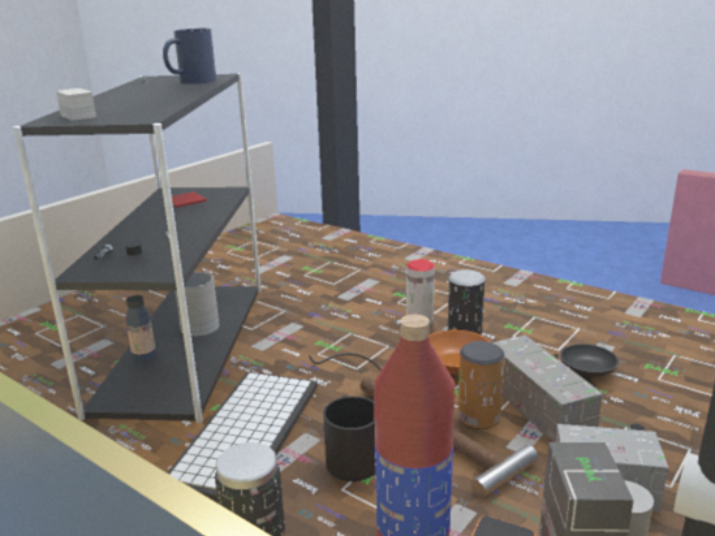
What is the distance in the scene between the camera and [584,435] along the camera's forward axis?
0.928 metres

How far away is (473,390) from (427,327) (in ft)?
1.153

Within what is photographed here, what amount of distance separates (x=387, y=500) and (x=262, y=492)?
147 mm

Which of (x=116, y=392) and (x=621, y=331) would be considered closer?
(x=116, y=392)

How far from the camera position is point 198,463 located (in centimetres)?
97.4

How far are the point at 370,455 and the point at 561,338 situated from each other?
532 mm

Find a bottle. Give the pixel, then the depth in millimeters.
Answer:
[140,329], 1226 millimeters

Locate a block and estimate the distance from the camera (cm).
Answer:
[76, 104], 95.0 cm

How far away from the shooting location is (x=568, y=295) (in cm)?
148.6

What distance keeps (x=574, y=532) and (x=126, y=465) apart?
0.488m

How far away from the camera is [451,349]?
1.273 meters

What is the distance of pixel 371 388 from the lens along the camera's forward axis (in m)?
1.136

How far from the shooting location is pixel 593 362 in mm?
1228

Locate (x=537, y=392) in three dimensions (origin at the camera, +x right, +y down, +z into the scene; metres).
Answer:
(0.269, 0.187, 1.045)

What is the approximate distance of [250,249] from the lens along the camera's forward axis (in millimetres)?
1790

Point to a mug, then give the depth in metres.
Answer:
[349, 444], 0.933 metres

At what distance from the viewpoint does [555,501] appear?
0.750 metres

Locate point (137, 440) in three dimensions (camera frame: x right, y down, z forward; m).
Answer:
(-0.339, 0.266, 1.054)
